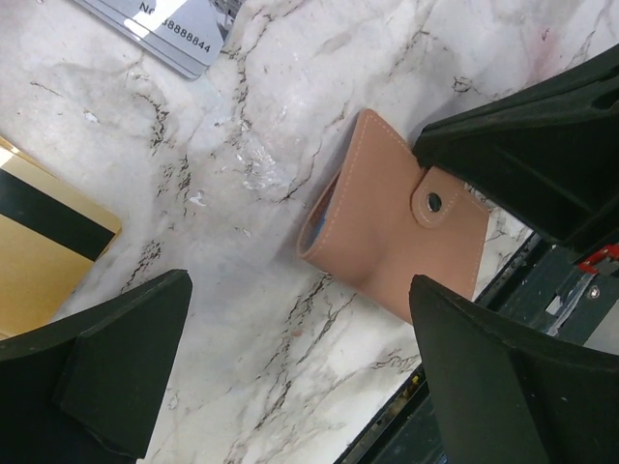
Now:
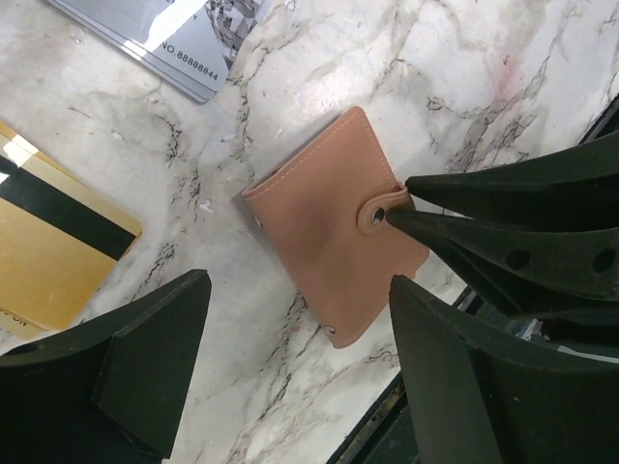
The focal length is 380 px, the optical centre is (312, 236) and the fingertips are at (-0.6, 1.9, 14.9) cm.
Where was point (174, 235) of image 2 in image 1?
[160, 232]
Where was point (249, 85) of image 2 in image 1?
[247, 59]
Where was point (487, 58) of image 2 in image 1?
[524, 32]
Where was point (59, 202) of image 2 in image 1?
[23, 195]
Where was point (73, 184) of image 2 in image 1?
[38, 173]
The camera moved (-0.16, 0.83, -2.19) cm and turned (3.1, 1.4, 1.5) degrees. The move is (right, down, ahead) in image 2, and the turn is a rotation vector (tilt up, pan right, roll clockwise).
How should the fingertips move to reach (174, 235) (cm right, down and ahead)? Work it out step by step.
Match in image 1: (160, 232)
Lens distortion: small
Without the rotation = (160, 232) rotated by (-3.1, -1.4, -1.5) degrees = (149, 257)
Disparity in x = 149 - 174 = -25 px
Pixels from centre = 149 - 312 = -163 px
Depth = (focal length * move right - pixels from centre * move ahead) / disparity = (380 * (-0.16) - (-163) * (-2.19)) / (-25) = (-60.8 - 356.97) / (-25) = -417.77 / (-25) = 16.7 cm
Right of the camera = (x - centre x) * depth / focal length = (174 - 312) * 16.7 / 380 = -6.1 cm
Down from the camera = (y - centre y) * depth / focal length = (235 - 236) * 16.7 / 380 = 0.0 cm
Offset = (right, down, depth) - fingertips = (-6.1, 0.0, 16.7) - (-0.6, 1.9, 14.9) = (-5.5, -1.9, 1.8) cm
Would the fingertips close on that exact spot? no
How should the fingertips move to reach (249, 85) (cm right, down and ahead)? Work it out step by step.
Match in image 1: (247, 59)
Lens distortion: small
Without the rotation = (247, 59) rotated by (-3.1, -1.4, -1.5) degrees = (235, 85)
Disparity in x = 235 - 249 = -14 px
Pixels from centre = 235 - 312 = -77 px
Depth = (focal length * move right - pixels from centre * move ahead) / disparity = (380 * (-0.16) - (-77) * (-2.19)) / (-14) = (-60.8 - 168.63) / (-14) = -229.43 / (-14) = 16.4 cm
Right of the camera = (x - centre x) * depth / focal length = (249 - 312) * 16.4 / 380 = -2.7 cm
Down from the camera = (y - centre y) * depth / focal length = (85 - 236) * 16.4 / 380 = -6.5 cm
Offset = (right, down, depth) - fingertips = (-2.7, -6.5, 16.4) - (-0.6, 1.9, 14.9) = (-2.1, -8.4, 1.5) cm
Would the fingertips close on that exact spot? no
